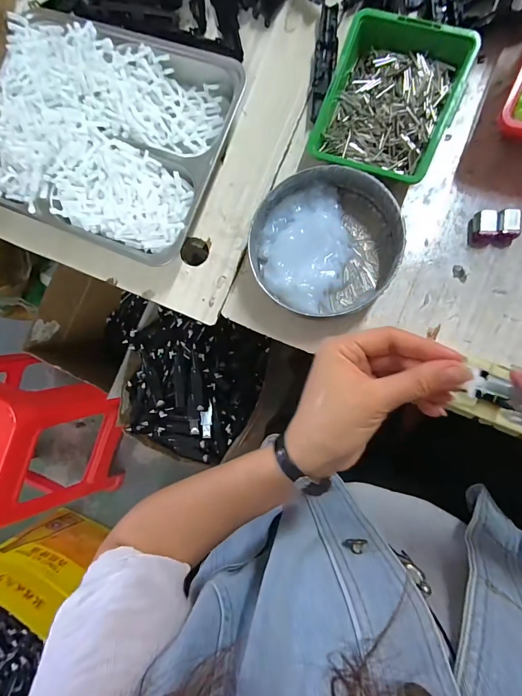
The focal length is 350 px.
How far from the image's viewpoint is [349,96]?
13.05 inches

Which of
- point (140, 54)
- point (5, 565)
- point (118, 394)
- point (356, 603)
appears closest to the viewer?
point (356, 603)

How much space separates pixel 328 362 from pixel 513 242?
0.796 feet

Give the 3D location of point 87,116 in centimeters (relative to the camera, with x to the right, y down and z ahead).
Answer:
(-18.0, -23.9, 35.6)

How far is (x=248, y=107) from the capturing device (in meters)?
0.385

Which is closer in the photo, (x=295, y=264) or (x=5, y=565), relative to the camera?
(x=295, y=264)

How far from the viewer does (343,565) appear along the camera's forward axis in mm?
242

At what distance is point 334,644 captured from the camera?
190 mm

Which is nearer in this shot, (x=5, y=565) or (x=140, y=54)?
(x=140, y=54)

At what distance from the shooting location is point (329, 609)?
0.209 metres

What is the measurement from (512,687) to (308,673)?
4.11 inches

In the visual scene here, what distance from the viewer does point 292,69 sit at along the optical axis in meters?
0.379

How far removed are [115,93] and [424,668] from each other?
524mm

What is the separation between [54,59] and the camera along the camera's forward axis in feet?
1.194

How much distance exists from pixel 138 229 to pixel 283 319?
6.97 inches

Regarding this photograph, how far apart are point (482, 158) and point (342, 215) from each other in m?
0.145

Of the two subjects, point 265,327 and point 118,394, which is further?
point 118,394

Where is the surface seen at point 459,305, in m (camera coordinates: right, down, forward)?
(0.191, -0.042, 0.341)

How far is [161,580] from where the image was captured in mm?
258

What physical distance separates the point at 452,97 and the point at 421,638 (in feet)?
1.331

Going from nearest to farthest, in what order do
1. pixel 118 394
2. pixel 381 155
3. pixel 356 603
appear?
pixel 356 603
pixel 381 155
pixel 118 394

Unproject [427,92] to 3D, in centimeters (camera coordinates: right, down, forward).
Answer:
(15.0, -23.1, 31.9)

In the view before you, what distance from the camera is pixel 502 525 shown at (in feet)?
1.146
